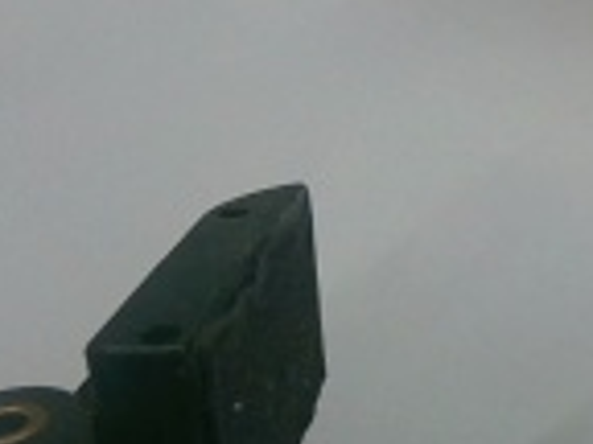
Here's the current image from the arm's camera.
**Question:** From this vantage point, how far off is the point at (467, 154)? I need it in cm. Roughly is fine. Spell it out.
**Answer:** Eighteen centimetres.

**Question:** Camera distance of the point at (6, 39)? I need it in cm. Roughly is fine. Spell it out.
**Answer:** Twenty-two centimetres.

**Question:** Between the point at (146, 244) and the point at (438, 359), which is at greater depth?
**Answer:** The point at (146, 244).

